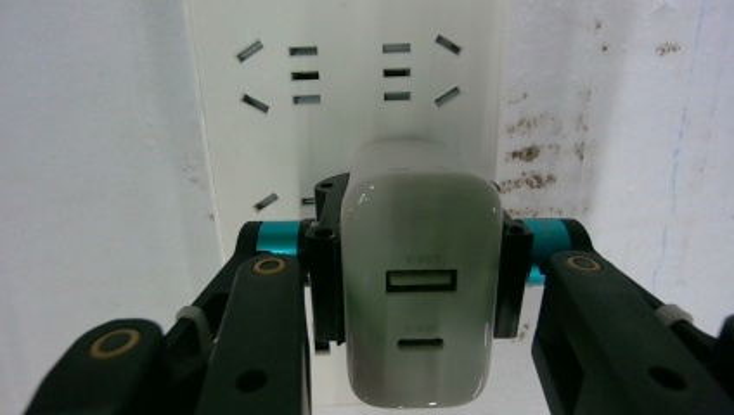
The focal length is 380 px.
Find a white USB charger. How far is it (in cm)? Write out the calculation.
Position in the image: (421, 286)
Edge pixels: (343, 273), (497, 273)
Size in the image = 497 - 343 = 154 px
Real size: about 3.1 cm
Distance from the camera = focal length * real size / size in the image = 380 * 3.1 / 154 = 7.6 cm
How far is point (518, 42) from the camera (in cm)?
13.0
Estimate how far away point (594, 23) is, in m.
0.129
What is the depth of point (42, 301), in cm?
14.6
